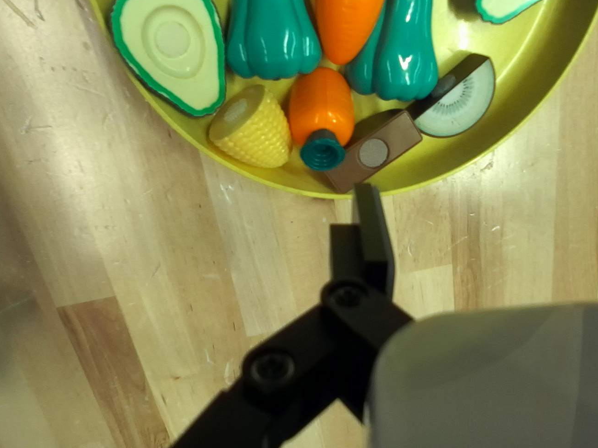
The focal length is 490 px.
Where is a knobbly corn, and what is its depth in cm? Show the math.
Pixel: (251, 125)
Edges: (226, 102), (284, 162)
Span in pixels = √((284 − 226)² + (162 − 102)²) = 83 px
Physical span ≈ 4.2 cm
Distance from the camera = focal length × physical span / span in pixels = 490 × 4.2 / 83 = 24.8 cm
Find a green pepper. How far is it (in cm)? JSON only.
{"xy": [271, 20], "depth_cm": 22.5}
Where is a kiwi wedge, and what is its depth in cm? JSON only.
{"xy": [458, 103], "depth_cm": 25.6}
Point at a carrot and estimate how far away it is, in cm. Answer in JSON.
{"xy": [347, 7], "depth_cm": 22.0}
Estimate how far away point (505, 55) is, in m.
0.27
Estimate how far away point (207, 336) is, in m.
0.32
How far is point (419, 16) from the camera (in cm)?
23.7
